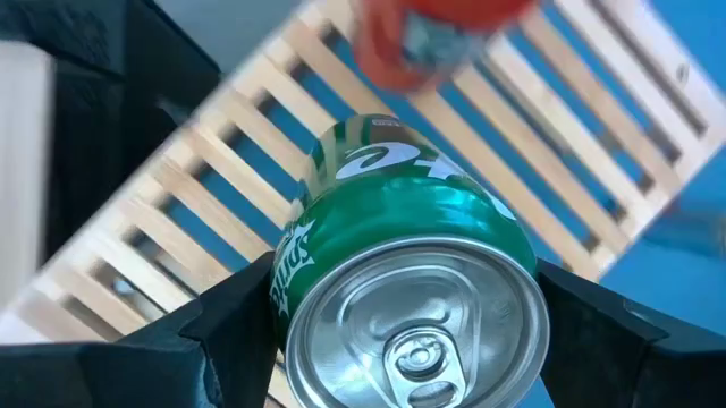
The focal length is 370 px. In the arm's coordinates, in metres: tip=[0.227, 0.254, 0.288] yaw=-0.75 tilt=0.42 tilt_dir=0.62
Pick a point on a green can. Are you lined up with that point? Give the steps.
Green can: pixel (403, 283)
Where the gripper would land: (400, 271)
Gap right in the image ≈ -0.005 m
Gap up in the image ≈ 0.001 m
Image right, in the arm's axes = (cos(yaw), sin(yaw)) = (cos(-0.75), sin(-0.75)) = (0.732, -0.682)
Image up, in the arm's axes = (-sin(yaw), cos(yaw)) = (0.682, 0.732)
Move = gap right × image right + gap up × image up = -0.005 × (0.732, -0.682) + 0.001 × (0.682, 0.732) = (-0.003, 0.004) m
Goal = tip + move = (0.227, 0.254) + (-0.003, 0.004) = (0.224, 0.258) m
Distance to move = √((-0.003)² + 0.004²) = 0.005 m
Lined up (within 0.02 m)? 0.005 < 0.02, so yes
